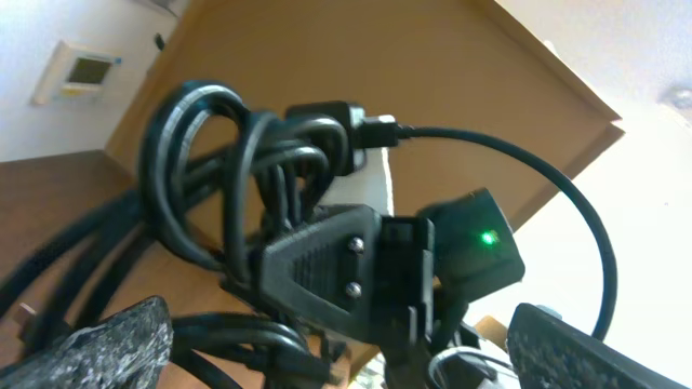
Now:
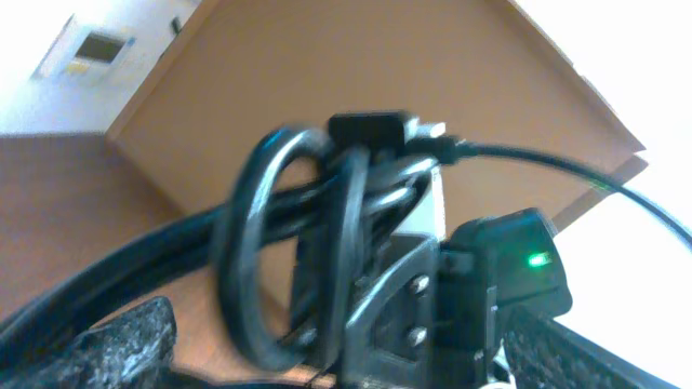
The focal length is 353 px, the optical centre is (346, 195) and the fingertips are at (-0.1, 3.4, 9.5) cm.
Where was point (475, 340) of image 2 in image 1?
[412, 296]
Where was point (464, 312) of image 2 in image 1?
[402, 273]
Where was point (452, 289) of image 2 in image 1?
[392, 254]
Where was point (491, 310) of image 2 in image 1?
[428, 270]
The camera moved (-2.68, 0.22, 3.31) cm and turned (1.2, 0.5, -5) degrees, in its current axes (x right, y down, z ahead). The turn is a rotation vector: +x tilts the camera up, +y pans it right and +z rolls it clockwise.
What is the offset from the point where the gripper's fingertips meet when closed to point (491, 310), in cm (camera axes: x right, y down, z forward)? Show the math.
Same point in image 1: (428, 270)
Lens distortion: small
Without the rotation = (428, 270) rotated by (-1.2, -0.5, 5) degrees = (418, 284)
Parallax in x = 418 - 491 = -73 px
Pixels from centre = 418 - 346 = 72 px
Depth = (focal length · move right - pixels from centre · move ahead) / parallax = (353 · (-2.68) - 72 · 3.31) / (-73) = (-946.04 - 238.32) / (-73) = -1184.36 / (-73) = 16.2 cm
Right of the camera = (x - centre x) · depth / focal length = (491 - 346) · 16.2 / 353 = 6.7 cm
Down from the camera = (y - centre y) · depth / focal length = (310 - 195) · 16.2 / 353 = 5.3 cm
From the fingertips = (right, down, depth) - fingertips = (6.7, 5.3, 16.2) - (-0.1, 3.4, 9.5) = (6.8, 1.9, 6.7) cm
Between the fingers? no
